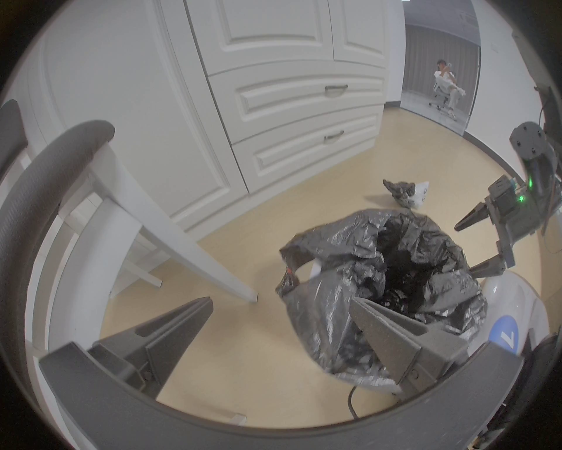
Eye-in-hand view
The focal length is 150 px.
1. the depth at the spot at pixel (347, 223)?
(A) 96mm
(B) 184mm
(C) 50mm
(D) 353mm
(B) 184mm
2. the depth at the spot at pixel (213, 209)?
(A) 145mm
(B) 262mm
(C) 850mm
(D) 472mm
(D) 472mm
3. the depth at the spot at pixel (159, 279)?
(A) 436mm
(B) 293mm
(A) 436mm
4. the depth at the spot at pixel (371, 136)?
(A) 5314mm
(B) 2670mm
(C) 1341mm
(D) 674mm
(D) 674mm
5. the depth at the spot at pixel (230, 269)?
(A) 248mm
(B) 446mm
(B) 446mm
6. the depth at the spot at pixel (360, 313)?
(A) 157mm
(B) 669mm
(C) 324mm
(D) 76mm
(D) 76mm
